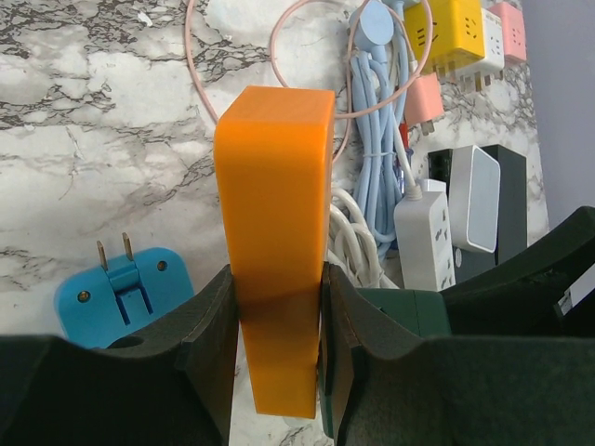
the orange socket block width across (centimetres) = 3.2
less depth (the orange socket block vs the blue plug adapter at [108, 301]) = orange socket block
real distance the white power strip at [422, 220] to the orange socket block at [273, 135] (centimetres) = 22.6
